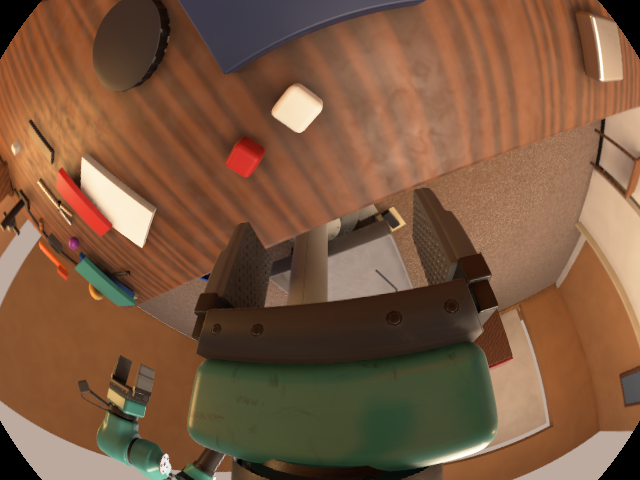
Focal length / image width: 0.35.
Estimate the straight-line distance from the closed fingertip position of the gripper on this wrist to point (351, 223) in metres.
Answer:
1.225

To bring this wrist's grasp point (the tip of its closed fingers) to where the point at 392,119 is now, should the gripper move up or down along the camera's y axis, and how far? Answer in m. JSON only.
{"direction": "up", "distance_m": 0.151}

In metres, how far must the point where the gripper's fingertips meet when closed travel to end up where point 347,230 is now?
1.258

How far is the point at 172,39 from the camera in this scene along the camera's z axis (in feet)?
0.508

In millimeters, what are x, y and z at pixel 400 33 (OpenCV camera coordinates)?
(94, -241, 165)

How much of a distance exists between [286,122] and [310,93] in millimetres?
44

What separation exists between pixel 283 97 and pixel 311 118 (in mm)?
39

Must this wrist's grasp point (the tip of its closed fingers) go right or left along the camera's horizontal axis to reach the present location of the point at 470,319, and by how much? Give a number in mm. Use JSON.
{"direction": "right", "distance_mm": 34}

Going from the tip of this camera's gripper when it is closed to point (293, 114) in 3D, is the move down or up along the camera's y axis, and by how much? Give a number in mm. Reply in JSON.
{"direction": "up", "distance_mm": 129}

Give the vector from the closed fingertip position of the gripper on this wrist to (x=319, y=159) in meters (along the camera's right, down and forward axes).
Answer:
(-0.009, -0.106, 0.165)

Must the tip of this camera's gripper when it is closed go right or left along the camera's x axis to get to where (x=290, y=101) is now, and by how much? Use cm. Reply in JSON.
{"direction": "left", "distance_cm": 4.0}

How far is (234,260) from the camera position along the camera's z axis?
106mm

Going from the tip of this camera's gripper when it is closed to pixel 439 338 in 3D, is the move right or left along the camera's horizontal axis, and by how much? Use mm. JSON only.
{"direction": "right", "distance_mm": 24}

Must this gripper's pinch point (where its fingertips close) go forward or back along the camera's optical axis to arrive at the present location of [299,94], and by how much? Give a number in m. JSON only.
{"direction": "forward", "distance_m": 0.064}

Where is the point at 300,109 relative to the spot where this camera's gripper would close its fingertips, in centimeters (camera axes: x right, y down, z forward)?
(-2.9, -13.2, 7.6)

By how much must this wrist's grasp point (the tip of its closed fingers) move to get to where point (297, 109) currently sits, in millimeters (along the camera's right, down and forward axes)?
(-32, -133, 76)

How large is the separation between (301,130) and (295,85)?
53 millimetres

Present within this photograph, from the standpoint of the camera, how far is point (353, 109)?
243mm

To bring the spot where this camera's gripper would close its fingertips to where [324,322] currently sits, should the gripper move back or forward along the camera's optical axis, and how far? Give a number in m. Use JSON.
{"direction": "back", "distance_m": 0.068}

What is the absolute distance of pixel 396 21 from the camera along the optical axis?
155 mm
